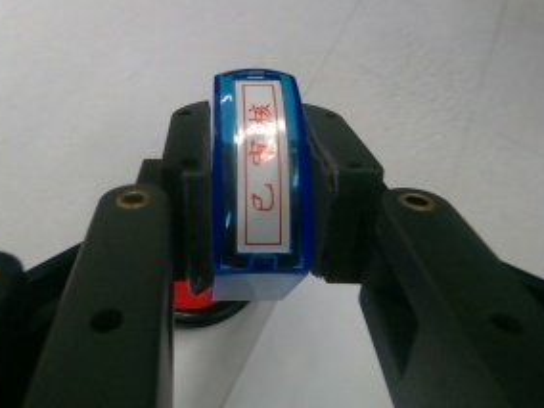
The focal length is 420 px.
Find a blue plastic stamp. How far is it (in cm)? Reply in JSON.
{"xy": [261, 190], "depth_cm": 9.6}
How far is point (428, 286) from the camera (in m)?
0.060
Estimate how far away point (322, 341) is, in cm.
17.2
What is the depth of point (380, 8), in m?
0.279
